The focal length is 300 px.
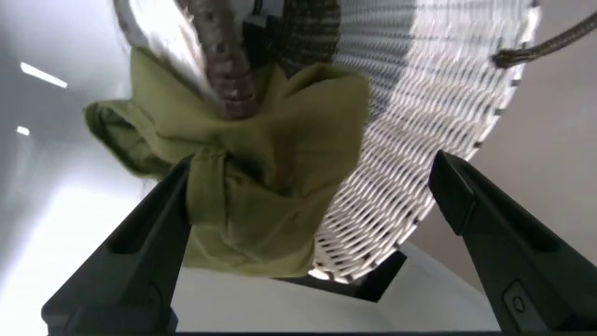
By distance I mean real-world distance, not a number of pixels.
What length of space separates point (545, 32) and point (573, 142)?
0.941ft

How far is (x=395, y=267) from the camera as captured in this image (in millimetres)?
999

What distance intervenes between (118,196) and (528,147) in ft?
2.972

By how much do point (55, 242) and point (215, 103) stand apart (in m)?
0.612

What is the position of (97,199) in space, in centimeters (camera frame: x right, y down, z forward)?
(-38.1, 6.0, 58.0)

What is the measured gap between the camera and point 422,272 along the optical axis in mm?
936

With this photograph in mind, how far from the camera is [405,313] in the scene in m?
0.928

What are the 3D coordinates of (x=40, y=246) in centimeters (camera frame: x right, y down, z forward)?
(-47.9, 14.8, 56.4)

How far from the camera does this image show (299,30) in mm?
552

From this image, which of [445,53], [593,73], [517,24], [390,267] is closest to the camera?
[517,24]

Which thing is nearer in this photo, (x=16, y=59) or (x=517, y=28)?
(x=517, y=28)

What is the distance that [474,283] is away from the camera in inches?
27.29

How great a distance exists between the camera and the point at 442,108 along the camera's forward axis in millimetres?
345

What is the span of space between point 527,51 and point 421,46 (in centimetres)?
12.4

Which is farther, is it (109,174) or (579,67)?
(579,67)

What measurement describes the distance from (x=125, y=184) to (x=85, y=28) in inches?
11.05

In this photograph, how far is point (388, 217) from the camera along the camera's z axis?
13.06 inches

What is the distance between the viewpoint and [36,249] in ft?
1.849

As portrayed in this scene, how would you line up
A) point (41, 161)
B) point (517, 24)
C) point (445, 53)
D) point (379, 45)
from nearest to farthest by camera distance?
point (517, 24) → point (445, 53) → point (379, 45) → point (41, 161)

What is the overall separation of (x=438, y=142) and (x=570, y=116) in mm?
563

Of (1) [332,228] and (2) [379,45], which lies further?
(2) [379,45]

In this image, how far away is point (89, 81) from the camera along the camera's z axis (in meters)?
0.502

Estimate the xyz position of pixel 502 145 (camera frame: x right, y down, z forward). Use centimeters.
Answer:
(50.9, -5.7, 73.3)
